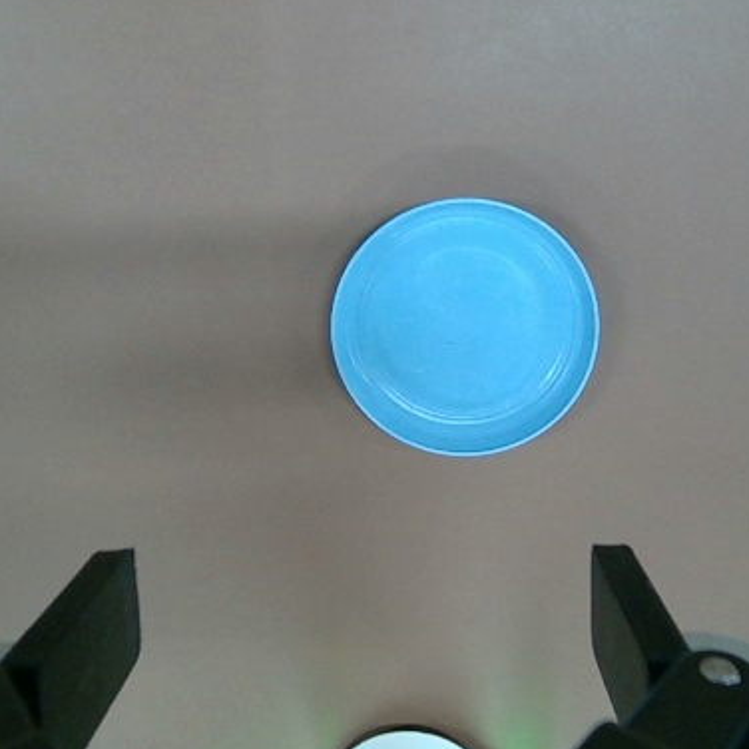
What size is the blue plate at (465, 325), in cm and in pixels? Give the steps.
True size ≈ 19.7 cm
Edges: (345, 387), (584, 268)
Size in pixels = √((584 - 345)² + (387 - 268)²) = 267 px
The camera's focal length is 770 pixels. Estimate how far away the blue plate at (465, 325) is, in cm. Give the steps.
Depth = focal length · true size / size in pixels = 770 · 19.7 / 267 = 56.8 cm
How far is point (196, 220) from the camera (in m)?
0.580
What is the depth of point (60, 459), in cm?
62.7
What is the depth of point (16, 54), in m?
0.558
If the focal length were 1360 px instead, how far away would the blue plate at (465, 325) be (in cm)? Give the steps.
Depth = focal length · true size / size in pixels = 1360 · 19.7 / 267 = 100.3 cm
